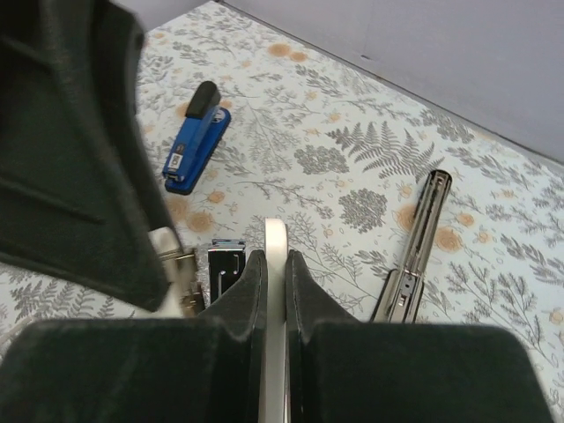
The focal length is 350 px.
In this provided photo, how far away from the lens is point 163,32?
0.651 m

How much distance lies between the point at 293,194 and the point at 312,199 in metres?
0.025

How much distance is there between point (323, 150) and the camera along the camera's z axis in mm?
464

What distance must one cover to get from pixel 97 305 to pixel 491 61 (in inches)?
21.68

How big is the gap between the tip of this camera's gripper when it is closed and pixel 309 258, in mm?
232

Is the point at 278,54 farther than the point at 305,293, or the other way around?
the point at 278,54

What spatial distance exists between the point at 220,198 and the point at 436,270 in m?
0.260

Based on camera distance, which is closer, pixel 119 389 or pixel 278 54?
pixel 119 389

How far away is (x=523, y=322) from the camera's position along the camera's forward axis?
1.082ft

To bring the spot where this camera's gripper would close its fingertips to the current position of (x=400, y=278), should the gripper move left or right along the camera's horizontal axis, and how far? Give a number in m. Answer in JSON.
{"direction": "right", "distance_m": 0.114}

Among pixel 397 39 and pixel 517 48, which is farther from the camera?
pixel 397 39

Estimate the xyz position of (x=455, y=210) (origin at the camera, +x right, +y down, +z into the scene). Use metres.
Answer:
(0.202, -0.006, 0.403)

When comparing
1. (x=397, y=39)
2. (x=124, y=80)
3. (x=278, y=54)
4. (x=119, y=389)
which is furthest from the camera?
(x=278, y=54)

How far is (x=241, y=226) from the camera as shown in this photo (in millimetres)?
405

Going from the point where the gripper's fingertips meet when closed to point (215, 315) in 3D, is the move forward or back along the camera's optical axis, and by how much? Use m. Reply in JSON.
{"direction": "back", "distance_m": 0.068}

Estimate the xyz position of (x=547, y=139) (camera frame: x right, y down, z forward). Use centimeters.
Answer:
(34.9, -10.0, 45.0)

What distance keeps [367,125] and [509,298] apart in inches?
10.85

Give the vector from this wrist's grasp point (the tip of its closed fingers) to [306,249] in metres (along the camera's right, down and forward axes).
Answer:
(0.028, 0.019, 0.235)

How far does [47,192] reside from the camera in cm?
11.0

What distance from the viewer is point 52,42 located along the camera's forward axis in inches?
3.88

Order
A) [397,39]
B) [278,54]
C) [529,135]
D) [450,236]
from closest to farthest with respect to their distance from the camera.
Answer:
[450,236] < [529,135] < [397,39] < [278,54]

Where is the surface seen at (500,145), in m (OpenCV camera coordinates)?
(0.289, -0.092, 0.454)

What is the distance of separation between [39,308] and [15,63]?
13.57 inches

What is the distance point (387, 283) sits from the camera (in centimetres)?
35.1

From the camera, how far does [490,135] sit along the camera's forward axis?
0.470 m

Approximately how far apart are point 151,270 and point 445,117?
48.7 centimetres

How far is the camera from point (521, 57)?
412mm
